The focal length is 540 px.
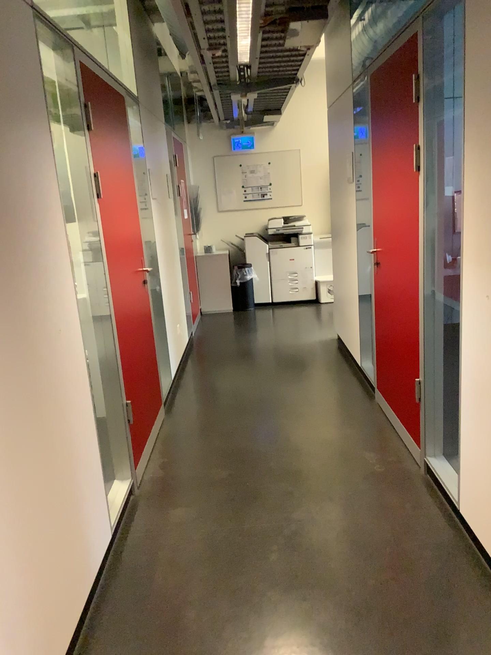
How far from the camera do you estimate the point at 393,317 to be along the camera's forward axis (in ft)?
9.82

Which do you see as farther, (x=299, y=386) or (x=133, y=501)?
(x=299, y=386)

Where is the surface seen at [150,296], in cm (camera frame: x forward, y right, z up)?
(366, -63, 16)

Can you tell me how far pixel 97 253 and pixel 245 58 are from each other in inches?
57.2

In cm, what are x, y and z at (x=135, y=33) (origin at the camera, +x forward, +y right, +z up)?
(395, -79, 208)

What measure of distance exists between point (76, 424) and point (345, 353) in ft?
10.5

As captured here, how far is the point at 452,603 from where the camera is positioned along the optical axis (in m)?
1.93

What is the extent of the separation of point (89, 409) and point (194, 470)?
98cm

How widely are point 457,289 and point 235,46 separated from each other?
1.82 meters

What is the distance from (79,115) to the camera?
90.7 inches

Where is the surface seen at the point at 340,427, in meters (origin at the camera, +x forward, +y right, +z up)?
(3.39, 0.60, -0.67)

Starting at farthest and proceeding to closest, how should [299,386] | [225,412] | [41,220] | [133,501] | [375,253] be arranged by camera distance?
[299,386], [225,412], [375,253], [133,501], [41,220]

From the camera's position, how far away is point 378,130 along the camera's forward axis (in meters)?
3.14

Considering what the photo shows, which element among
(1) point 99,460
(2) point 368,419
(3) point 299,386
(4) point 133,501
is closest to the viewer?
(1) point 99,460

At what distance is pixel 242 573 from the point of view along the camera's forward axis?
7.04 ft

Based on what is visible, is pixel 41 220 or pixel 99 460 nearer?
pixel 41 220

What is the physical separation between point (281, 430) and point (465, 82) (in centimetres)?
223

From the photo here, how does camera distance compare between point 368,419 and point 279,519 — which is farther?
point 368,419

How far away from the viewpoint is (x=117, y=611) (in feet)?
6.56

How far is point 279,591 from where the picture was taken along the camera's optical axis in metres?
2.04

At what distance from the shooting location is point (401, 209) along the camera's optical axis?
2783 millimetres

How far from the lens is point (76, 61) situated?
2.35 m

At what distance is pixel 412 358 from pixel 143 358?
5.12 feet
